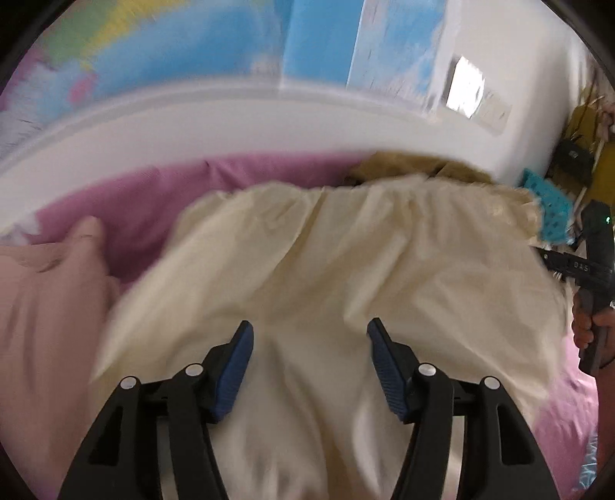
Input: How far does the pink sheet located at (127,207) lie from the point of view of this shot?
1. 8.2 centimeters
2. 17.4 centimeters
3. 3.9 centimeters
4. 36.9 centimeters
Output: 2
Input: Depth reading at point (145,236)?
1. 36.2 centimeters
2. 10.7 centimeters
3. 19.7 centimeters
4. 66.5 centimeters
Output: 3
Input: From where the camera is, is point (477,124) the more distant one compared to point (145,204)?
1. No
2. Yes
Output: 2
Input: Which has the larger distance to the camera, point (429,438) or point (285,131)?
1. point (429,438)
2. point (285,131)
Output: 2
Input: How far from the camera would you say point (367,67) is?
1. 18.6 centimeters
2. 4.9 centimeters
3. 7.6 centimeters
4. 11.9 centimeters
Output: 1
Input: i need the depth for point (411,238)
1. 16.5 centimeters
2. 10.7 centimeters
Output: 1
